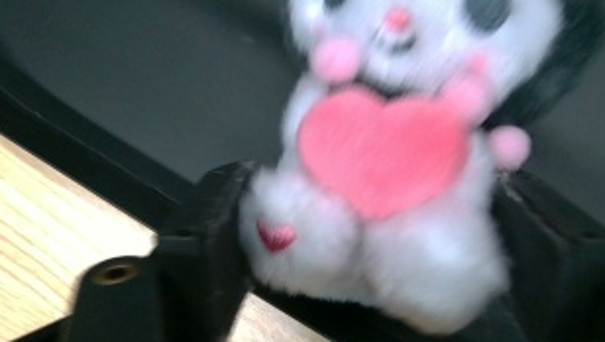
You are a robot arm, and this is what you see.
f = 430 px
Prompt: Tell me how far it is between the small white plush toy at [387, 158] and point [281, 323]. (in centimeters)
Response: 7.8 cm.

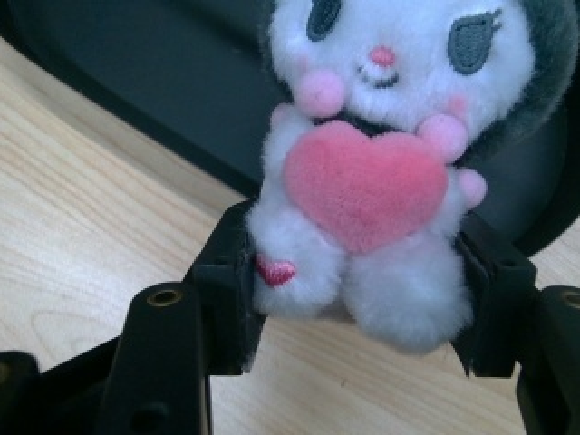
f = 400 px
Prompt: Tell me how far it is between the plush at [385, 154] and point [140, 78]. (in centimeters)
Response: 16.1 cm.

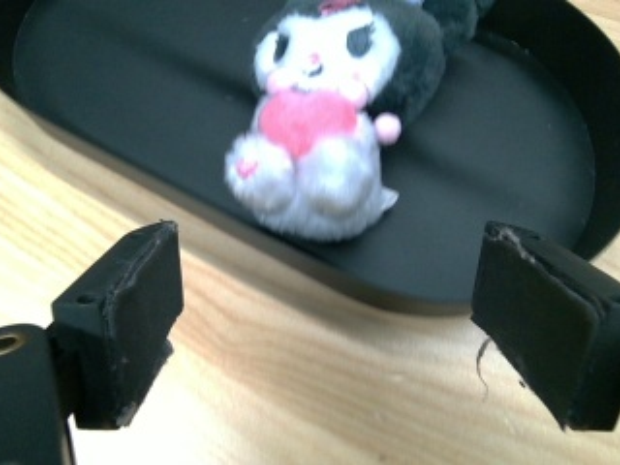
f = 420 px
Prompt: Tell me how far it is between the plush toy at [324, 124] and the black oval tray at [524, 124]. (in centimeters)
Response: 10.7 cm.

